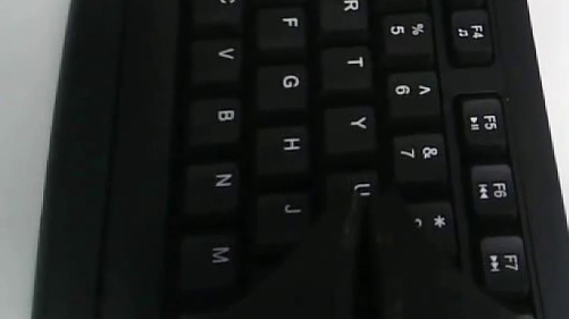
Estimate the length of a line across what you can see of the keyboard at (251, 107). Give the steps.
Physical size ~ 14.4 cm
Opposite edges: (53, 127), (538, 79)
Size in pixels = sqrt((538 - 53)**2 + (127 - 79)**2) = 487 px
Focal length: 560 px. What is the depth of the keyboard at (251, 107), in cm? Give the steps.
Depth = focal length * physical size / size in pixels = 560 * 14.4 / 487 = 16.6 cm
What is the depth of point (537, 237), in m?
0.150
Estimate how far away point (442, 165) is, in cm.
15.5
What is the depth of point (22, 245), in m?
0.168
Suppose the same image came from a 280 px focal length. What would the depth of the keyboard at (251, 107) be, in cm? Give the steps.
Depth = focal length * physical size / size in pixels = 280 * 14.4 / 487 = 8.3 cm
